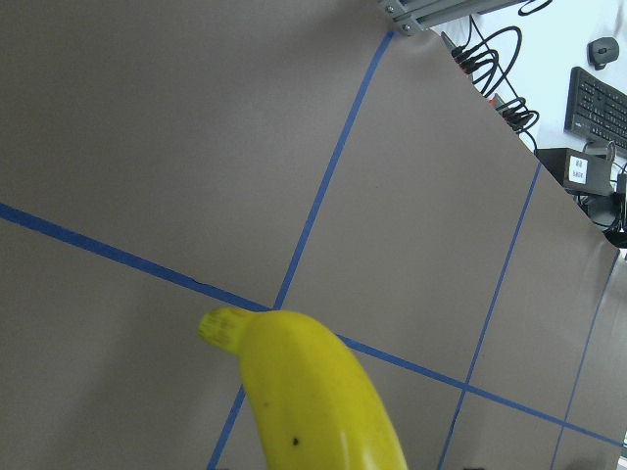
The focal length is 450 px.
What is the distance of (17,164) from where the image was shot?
0.335 meters

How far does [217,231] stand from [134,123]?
12.0cm

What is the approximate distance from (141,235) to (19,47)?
0.165 m

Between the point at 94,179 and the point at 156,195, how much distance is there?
5.1cm

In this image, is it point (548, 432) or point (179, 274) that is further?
point (548, 432)

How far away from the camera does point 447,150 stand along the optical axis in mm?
627

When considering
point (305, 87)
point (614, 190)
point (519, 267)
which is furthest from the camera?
point (614, 190)

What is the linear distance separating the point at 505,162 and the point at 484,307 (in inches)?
9.16

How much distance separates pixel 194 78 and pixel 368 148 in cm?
22.1

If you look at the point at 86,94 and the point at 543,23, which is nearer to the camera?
the point at 86,94

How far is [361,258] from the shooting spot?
55.2cm

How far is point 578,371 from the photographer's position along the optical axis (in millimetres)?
961

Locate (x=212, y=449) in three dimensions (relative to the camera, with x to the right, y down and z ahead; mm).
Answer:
(-102, 215, 457)

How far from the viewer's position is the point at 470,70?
28.98 inches

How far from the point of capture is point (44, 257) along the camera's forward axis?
1.155 ft

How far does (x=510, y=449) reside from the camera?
32.39 inches

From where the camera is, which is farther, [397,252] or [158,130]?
[397,252]

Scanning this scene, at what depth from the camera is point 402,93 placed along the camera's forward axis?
564 mm

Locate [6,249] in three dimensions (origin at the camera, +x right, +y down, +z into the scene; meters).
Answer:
(-0.228, 0.009, 0.336)

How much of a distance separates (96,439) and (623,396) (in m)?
1.253

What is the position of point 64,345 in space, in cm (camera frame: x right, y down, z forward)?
(-20.1, 8.8, 36.6)

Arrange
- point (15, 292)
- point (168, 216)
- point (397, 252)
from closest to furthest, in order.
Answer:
point (15, 292) < point (168, 216) < point (397, 252)

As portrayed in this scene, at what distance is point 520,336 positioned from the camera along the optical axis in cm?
80.0
